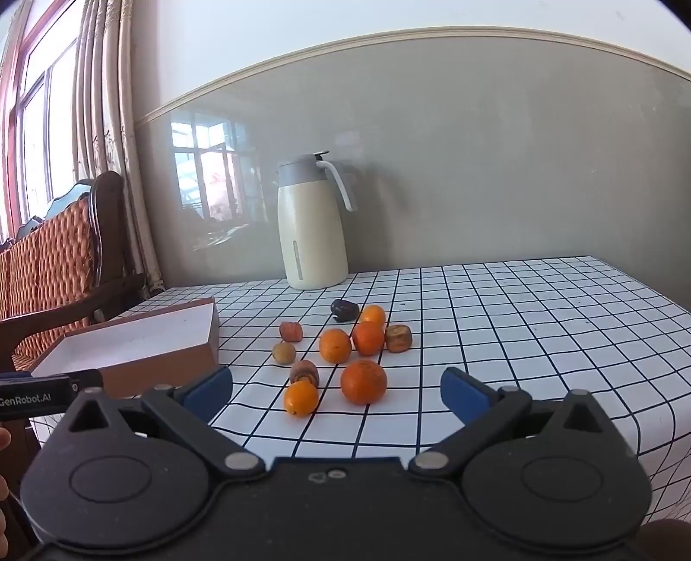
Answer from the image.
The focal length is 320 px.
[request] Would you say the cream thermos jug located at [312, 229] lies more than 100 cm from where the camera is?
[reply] No
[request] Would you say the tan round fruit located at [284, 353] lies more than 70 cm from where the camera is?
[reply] No
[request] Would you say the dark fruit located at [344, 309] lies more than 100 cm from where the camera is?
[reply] No
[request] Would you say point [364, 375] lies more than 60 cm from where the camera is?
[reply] No
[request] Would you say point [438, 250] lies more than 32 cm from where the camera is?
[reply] Yes
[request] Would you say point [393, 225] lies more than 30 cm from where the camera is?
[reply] Yes
